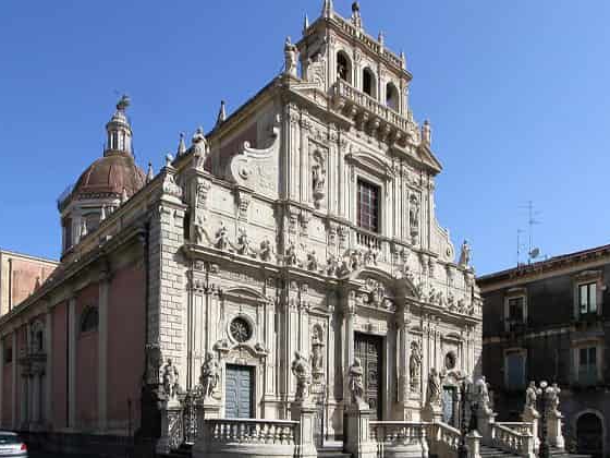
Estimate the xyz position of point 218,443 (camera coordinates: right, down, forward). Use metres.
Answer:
(-2.00, 4.95, 17.62)

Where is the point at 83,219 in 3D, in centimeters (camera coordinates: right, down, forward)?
(-1322, -55, 4553)

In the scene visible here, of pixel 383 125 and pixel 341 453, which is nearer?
pixel 341 453

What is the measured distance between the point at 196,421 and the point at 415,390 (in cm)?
1042

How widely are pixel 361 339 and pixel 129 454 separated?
8.90 metres

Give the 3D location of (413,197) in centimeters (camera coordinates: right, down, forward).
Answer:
(415, -119, 2917)

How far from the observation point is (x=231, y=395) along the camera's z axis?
21.7m

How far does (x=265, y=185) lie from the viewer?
23978mm

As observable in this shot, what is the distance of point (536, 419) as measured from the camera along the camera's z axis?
24915 mm

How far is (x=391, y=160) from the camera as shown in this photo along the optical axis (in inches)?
1120

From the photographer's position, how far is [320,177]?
25481 millimetres

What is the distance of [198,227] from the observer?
2152 cm

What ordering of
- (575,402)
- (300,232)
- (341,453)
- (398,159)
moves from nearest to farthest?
(341,453)
(300,232)
(398,159)
(575,402)

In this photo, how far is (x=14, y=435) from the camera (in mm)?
20572

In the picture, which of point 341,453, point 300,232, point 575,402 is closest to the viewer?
point 341,453

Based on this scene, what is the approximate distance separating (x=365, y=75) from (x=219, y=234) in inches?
407

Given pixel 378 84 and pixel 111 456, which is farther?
pixel 378 84

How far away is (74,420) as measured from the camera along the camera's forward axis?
25.4m

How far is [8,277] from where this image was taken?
4127cm

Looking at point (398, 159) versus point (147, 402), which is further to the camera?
point (398, 159)

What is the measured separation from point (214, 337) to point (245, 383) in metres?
1.84

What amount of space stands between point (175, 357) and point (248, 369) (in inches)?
109

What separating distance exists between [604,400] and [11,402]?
2619 cm
